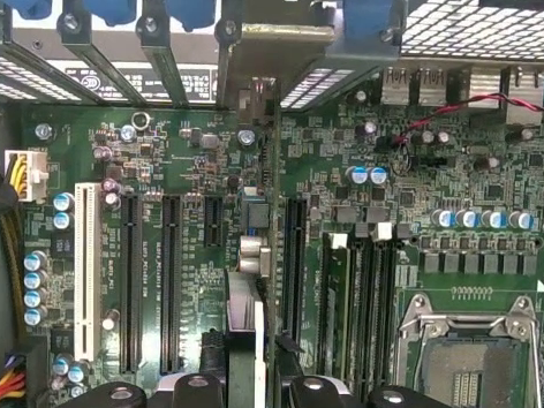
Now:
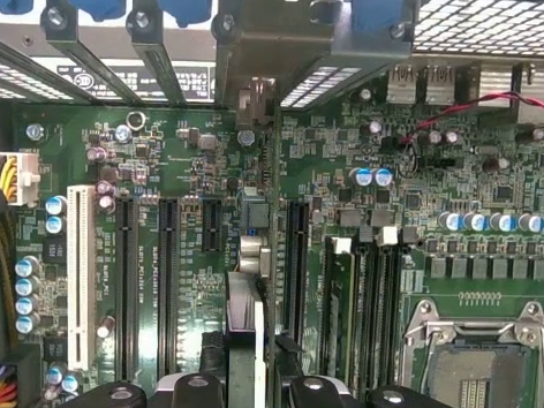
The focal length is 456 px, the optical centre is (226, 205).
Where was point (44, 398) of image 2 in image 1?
[51, 388]
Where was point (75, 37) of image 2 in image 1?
[89, 40]
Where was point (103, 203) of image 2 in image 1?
[108, 200]
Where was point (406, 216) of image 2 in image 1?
[400, 213]
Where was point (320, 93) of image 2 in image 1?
[317, 94]
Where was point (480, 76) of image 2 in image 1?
[470, 79]
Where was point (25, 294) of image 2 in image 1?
[33, 287]
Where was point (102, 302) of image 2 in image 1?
[107, 296]
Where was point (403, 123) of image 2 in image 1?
[398, 124]
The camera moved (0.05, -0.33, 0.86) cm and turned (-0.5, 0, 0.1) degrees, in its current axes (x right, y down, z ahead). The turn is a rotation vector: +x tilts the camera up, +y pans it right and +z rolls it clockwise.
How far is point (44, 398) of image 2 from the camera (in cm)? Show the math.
Same point in image 1: (51, 388)
Lens distortion: small
Without the rotation = (51, 388) rotated by (0.5, 0, -0.1) degrees = (52, 384)
Disparity in y = 384 - 398 = -14 px
Pixels from centre = 384 - 205 = 179 px
Depth = (focal length · move down - pixels from centre · move ahead) / disparity = (456 · (-0.33) - 179 · 0.86) / (-14) = (-150.48 - 153.94) / (-14) = -304.42 / (-14) = 21.7 cm
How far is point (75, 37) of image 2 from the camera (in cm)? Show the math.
Same point in image 1: (89, 40)
Lens distortion: small
Without the rotation = (89, 40) rotated by (0.5, 0, -0.1) degrees = (88, 36)
Disparity in x = 88 - 75 = 13 px
Pixels from centre = 88 - 226 = -138 px
Depth = (focal length · move right - pixels from centre · move ahead) / disparity = (456 · 0.05 - (-138) · 0.86) / 13 = (22.8 - (-118.68)) / 13 = 141.48 / 13 = 10.9 cm
